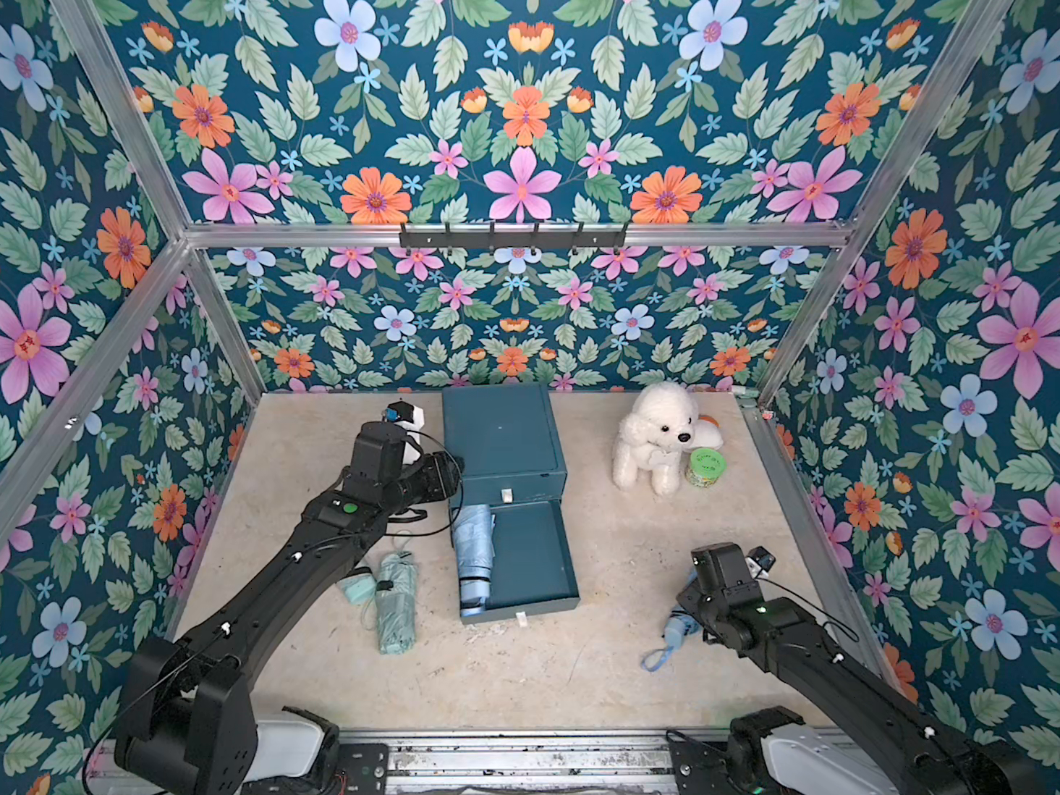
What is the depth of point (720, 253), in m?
0.998
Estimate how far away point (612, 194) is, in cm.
91.2
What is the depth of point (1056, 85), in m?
0.634
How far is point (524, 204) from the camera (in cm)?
92.0
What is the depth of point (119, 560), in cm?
82.7
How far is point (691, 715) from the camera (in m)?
0.804
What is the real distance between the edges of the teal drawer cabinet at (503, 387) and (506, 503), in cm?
21.0
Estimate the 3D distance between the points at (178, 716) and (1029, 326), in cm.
103.6
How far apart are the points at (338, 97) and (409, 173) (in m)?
0.149
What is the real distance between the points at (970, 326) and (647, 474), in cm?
52.7
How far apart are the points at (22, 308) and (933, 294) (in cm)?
125.7
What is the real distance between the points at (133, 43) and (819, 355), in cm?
127.6
